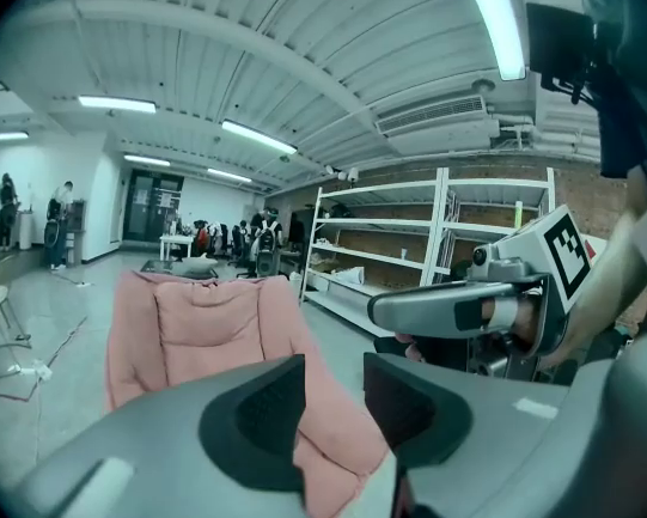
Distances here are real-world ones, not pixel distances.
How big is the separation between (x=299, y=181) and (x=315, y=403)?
197.83 inches

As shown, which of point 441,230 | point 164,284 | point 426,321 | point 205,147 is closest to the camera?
point 426,321

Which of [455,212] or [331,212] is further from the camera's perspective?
[331,212]

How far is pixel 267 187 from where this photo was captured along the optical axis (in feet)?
17.689

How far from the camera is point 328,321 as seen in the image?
99.92 inches

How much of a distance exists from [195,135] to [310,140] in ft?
7.818

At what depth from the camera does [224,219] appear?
507.3 cm

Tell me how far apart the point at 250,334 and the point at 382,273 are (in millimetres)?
2257

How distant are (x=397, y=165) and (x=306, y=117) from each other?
156.2 cm

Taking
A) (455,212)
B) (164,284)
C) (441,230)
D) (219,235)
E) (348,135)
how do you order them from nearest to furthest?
(164,284)
(441,230)
(455,212)
(348,135)
(219,235)

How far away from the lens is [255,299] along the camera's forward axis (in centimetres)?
66.9

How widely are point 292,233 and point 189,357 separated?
12.025 ft

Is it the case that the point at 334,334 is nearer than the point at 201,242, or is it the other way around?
the point at 334,334

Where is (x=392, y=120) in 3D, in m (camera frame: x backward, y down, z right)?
(-1.777, -1.670, 0.805)

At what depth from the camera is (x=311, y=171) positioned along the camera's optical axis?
166.10 inches

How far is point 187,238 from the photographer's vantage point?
10.277ft

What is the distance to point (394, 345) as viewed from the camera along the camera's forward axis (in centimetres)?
110.4

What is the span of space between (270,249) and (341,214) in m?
1.452

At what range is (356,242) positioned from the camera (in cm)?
301.3

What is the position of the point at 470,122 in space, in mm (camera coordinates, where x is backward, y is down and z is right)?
(-1252, -1405, 1459)

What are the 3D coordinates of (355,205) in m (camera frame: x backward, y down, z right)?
(-3.033, -0.936, 0.552)

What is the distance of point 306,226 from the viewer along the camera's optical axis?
3.563 m

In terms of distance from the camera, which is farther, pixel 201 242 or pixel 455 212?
pixel 201 242
